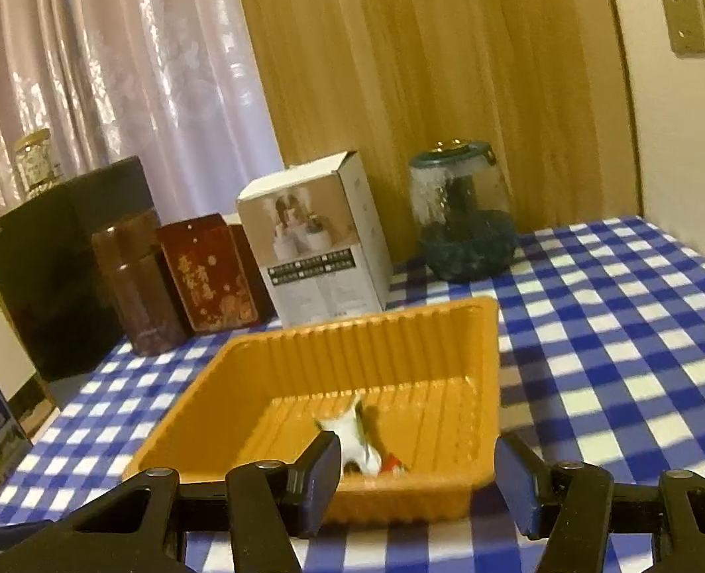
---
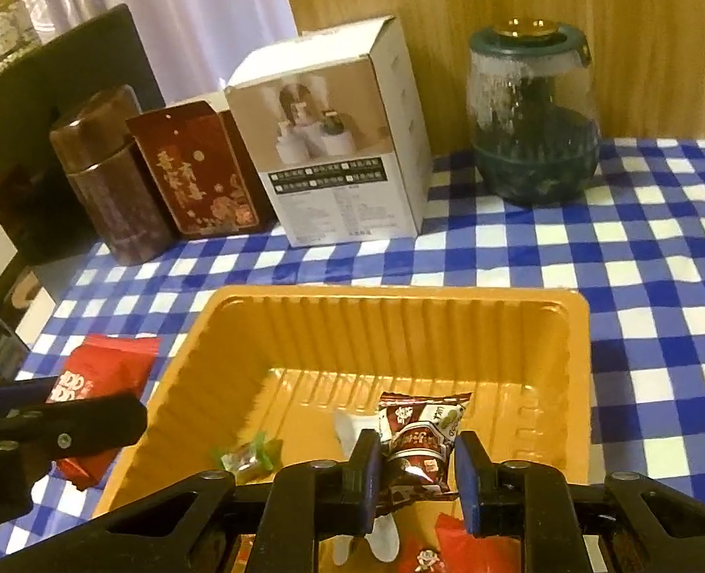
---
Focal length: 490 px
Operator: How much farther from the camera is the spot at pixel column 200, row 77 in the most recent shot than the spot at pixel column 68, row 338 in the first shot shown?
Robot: 45.1 cm
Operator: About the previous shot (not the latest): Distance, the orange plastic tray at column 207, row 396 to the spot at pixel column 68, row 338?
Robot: Approximately 69.0 cm
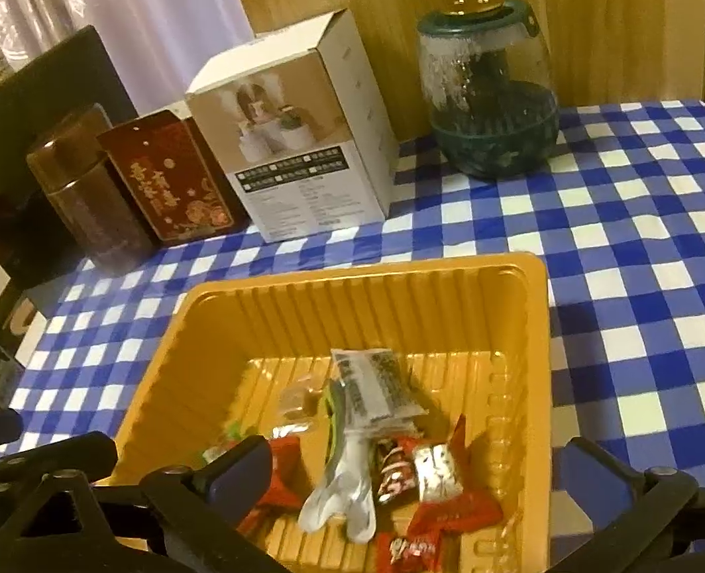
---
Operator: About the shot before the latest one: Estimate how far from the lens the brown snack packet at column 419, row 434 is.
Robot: Approximately 13.7 cm
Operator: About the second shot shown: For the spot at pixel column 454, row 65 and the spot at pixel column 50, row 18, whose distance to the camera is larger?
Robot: The spot at pixel column 50, row 18
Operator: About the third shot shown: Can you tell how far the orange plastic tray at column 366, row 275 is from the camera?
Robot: Approximately 32.5 cm
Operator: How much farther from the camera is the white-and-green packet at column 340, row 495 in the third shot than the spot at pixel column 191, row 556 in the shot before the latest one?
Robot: 20.0 cm
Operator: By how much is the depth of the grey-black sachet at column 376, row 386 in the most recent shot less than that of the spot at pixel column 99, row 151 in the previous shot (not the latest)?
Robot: 18.3 cm
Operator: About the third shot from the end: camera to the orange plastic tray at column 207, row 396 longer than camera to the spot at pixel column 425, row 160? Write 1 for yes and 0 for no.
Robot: 0
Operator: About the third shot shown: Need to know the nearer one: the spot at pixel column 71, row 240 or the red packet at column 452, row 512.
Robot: The red packet at column 452, row 512
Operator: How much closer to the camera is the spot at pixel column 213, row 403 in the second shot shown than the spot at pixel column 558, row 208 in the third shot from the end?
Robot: 33.2 cm
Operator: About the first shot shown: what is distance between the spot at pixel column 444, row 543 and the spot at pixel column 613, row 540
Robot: Approximately 10.3 cm
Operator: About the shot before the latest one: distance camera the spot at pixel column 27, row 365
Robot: Approximately 48.3 cm
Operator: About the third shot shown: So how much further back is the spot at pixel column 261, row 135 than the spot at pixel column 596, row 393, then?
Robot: Approximately 14.3 cm
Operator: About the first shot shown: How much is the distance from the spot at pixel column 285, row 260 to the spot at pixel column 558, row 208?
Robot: Approximately 39.8 cm
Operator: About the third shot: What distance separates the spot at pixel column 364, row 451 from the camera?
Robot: Approximately 28.3 cm
